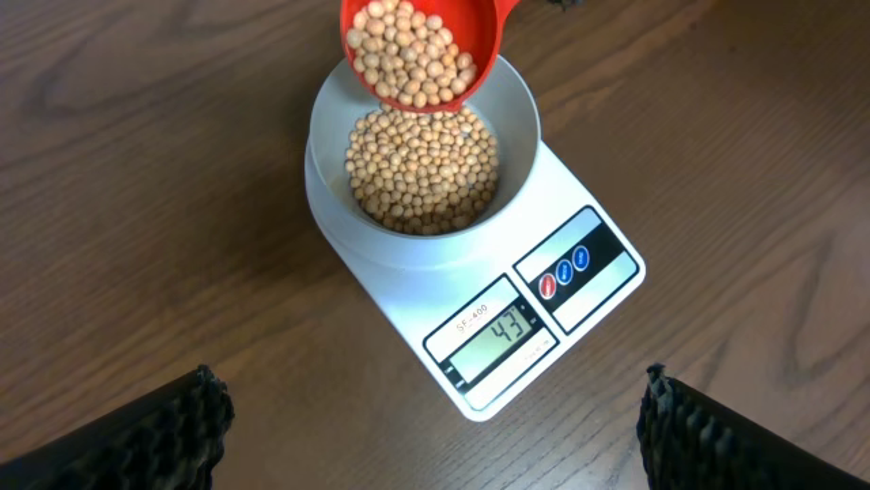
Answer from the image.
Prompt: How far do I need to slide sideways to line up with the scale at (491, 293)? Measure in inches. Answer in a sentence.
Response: The left/right displacement of the scale relative to the tool tip is 1.3 in to the right.

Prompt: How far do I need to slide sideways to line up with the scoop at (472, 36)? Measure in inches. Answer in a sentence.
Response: The left/right displacement of the scoop at (472, 36) relative to the tool tip is 0.6 in to the right.

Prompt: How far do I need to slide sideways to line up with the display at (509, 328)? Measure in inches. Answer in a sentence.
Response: The left/right displacement of the display at (509, 328) relative to the tool tip is 1.7 in to the right.

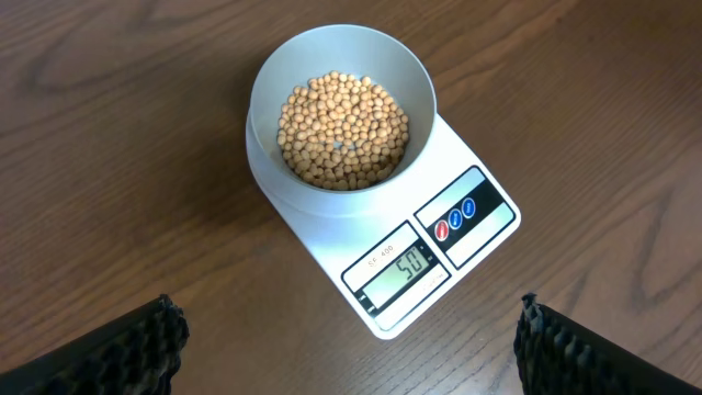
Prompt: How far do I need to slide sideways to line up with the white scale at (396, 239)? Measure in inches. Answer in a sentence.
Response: The left/right displacement of the white scale relative to the tool tip is 1.3 in to the right.

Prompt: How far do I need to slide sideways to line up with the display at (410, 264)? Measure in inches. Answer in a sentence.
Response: The left/right displacement of the display at (410, 264) relative to the tool tip is 1.7 in to the right.

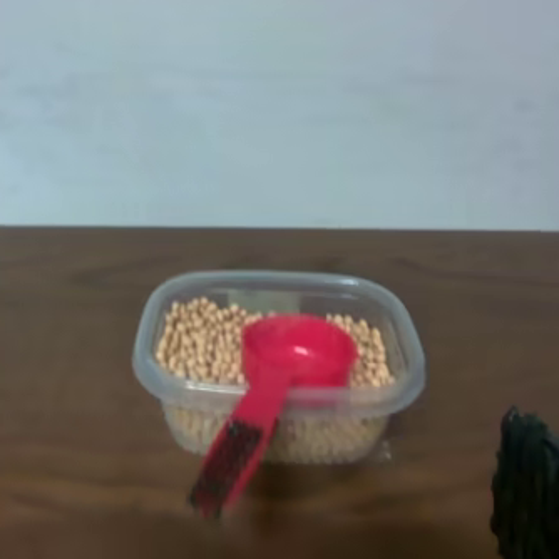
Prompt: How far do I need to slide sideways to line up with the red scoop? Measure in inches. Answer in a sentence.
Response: The left/right displacement of the red scoop relative to the tool tip is 2.0 in to the right.

